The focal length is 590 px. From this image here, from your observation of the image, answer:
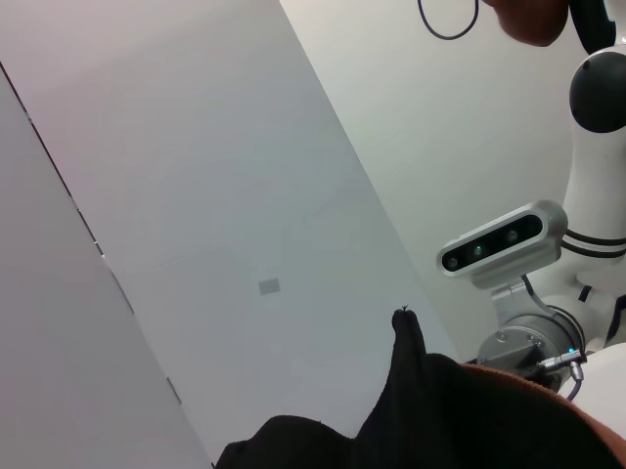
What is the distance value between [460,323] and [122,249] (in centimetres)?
125.4

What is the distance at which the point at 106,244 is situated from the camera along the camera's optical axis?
0.915 meters

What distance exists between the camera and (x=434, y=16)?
5.813ft

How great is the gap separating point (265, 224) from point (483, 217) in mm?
1086

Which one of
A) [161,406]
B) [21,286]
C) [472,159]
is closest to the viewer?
[21,286]

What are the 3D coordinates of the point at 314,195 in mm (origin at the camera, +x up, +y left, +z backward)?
(64, -12, -914)

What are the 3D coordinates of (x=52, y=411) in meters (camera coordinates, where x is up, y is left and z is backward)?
(-0.209, 0.303, -0.718)

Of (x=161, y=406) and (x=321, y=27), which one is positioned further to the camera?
(x=321, y=27)

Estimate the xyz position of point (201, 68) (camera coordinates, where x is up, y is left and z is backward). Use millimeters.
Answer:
(257, 159, -911)

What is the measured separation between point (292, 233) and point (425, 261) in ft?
3.348

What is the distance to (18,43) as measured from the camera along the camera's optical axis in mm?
917

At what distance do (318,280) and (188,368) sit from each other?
0.241 meters

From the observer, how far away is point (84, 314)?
845 mm

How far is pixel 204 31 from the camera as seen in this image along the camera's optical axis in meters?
0.910

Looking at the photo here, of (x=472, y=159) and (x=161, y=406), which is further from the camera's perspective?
(x=472, y=159)

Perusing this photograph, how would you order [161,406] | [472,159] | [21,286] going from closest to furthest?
[21,286], [161,406], [472,159]

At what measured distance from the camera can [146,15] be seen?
0.912 meters

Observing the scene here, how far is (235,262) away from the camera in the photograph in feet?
3.008

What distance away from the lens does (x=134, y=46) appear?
913 mm

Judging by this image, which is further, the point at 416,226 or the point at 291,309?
the point at 416,226

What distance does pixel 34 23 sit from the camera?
91.6 centimetres

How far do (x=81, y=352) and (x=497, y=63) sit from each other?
1.460m

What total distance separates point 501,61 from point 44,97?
1332 millimetres
